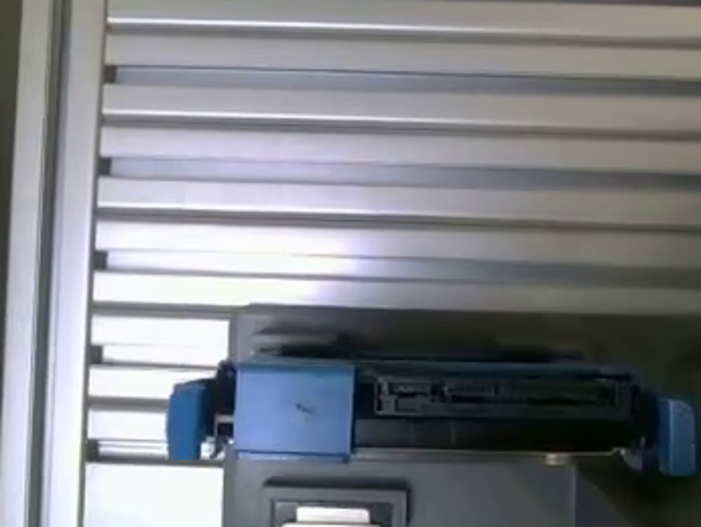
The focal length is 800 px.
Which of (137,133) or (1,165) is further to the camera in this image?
(1,165)

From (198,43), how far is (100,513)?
203 millimetres

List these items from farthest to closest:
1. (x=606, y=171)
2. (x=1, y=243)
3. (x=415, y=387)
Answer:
(x=1, y=243)
(x=606, y=171)
(x=415, y=387)

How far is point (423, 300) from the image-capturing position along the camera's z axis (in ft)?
1.092

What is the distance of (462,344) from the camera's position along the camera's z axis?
32.8 cm

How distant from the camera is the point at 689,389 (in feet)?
0.946

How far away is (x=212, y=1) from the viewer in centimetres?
34.5

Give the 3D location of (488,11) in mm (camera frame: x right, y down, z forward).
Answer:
(59, -107, 336)

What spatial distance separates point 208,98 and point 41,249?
0.096 metres

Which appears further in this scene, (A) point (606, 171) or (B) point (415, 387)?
(A) point (606, 171)

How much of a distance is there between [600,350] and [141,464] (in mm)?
196

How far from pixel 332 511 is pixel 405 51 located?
0.190m

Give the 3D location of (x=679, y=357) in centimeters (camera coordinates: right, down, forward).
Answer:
(13.5, 3.8, 32.3)

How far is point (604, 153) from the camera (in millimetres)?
331

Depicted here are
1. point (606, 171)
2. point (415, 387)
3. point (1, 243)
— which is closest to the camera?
point (415, 387)

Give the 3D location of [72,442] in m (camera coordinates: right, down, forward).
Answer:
(-0.117, 0.075, 0.340)

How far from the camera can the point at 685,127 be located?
1.081 feet

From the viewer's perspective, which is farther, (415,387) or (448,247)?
(448,247)

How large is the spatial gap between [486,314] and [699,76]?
13.5 centimetres

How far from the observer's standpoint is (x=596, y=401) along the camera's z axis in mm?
177

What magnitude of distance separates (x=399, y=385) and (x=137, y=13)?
23.9 cm

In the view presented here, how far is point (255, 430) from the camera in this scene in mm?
175

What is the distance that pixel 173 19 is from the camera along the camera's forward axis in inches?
13.61
